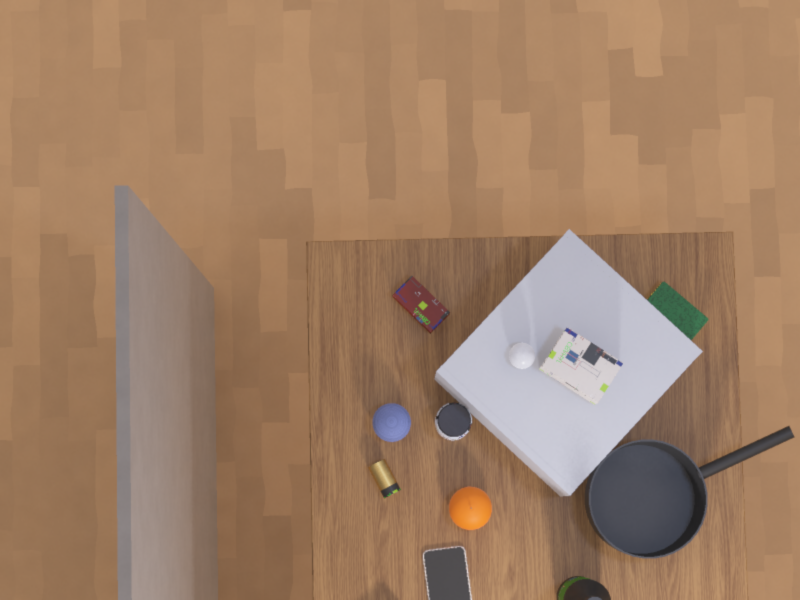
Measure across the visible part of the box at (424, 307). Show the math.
Real size ≈ 9.4 cm
Edge pixels: (402, 285), (440, 323)
Apparent size = √((440 − 402)² + (323 − 285)²) = 54 px
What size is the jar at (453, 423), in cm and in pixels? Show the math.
Real size ≈ 6.1 cm
Edge pixels: (453, 403), (453, 439)
Apparent size = 439 − 403 = 36 px
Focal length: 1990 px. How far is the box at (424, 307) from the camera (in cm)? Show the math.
Depth = focal length × real size ÷ apparent size = 1990 × 9.4 ÷ 54 = 346.4 cm
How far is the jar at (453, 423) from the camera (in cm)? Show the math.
Depth = focal length × real size ÷ apparent size = 1990 × 6.1 ÷ 36 = 337.2 cm
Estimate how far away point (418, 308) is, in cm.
345.8
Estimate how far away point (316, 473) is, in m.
3.460
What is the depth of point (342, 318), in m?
3.489
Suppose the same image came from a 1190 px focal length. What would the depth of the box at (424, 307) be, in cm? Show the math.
Depth = focal length × real size ÷ apparent size = 1190 × 9.4 ÷ 54 = 207.1 cm
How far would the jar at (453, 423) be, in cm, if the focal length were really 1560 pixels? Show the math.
Depth = focal length × real size ÷ apparent size = 1560 × 6.1 ÷ 36 = 264.3 cm
